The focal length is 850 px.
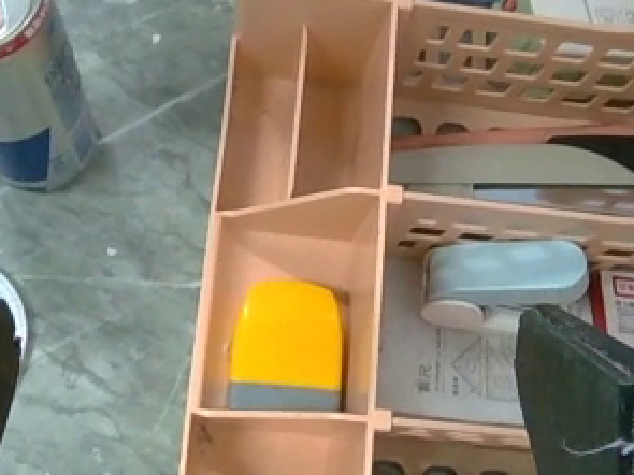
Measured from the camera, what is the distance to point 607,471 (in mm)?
111

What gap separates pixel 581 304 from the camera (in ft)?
1.244

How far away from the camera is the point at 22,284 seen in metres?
0.367

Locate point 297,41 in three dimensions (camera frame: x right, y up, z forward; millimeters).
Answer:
(-8, 84, 361)

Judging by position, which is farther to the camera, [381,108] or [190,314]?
[190,314]

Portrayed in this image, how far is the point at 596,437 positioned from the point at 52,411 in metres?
0.286

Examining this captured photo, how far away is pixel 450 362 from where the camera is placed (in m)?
0.367

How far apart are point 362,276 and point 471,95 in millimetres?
122

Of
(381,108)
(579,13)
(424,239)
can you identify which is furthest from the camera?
(579,13)

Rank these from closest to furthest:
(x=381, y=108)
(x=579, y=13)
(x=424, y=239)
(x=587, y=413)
(x=587, y=413)
(x=381, y=108)
(x=424, y=239)
(x=579, y=13)

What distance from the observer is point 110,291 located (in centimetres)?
37.2

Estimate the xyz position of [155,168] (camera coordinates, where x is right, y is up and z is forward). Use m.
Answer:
(-0.075, 0.032, 0.389)

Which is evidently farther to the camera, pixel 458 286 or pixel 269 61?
pixel 269 61

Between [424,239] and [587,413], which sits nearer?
[587,413]

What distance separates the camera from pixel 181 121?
1.302 ft

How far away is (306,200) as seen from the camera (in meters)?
0.317

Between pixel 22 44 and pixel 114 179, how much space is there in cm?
12.9

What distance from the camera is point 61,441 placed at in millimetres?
352

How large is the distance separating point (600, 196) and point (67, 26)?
26.2cm

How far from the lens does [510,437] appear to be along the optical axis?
315 millimetres

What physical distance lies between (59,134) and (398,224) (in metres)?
0.139

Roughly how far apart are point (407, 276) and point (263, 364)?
0.086 m

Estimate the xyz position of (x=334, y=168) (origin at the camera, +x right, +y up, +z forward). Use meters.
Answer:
(0.008, 0.032, 0.391)
